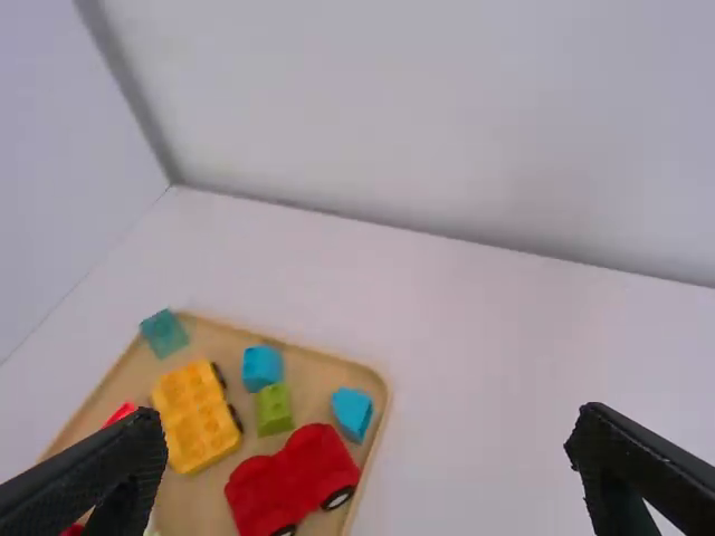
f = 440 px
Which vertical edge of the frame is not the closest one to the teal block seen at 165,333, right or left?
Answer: right
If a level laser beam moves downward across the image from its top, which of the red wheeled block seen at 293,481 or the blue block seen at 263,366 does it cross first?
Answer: the blue block
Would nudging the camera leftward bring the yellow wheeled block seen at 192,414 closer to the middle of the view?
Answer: yes
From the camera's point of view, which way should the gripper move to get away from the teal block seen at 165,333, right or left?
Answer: right
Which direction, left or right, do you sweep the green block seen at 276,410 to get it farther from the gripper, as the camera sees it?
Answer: left
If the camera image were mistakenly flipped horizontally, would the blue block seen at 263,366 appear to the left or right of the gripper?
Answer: right
